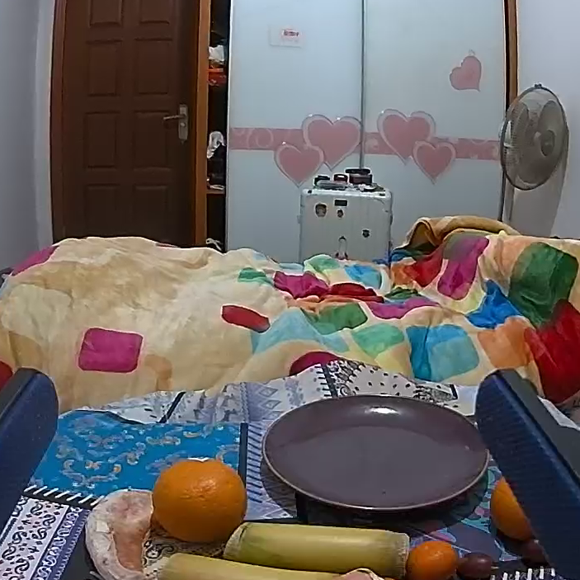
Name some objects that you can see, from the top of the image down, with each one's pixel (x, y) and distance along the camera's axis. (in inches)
electric fan: [534, 132]; 71.1 in
silver suitcase: [340, 219]; 77.4 in
dark round plate: [367, 453]; 16.4 in
orange fruit: [194, 500]; 11.9 in
orange fruit: [508, 516]; 11.2 in
green sugarcane piece: [281, 545]; 10.7 in

